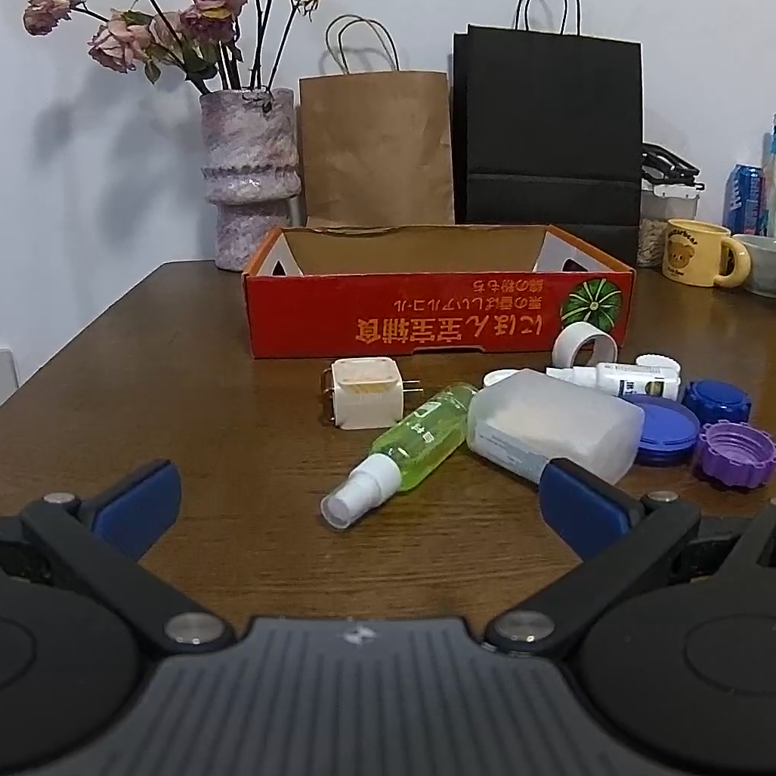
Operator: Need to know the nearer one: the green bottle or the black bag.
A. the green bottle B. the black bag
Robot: A.
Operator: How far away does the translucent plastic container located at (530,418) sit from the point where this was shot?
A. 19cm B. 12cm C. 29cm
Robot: C.
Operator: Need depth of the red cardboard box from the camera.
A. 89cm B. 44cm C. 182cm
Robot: B.
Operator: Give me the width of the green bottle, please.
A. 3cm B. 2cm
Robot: A.
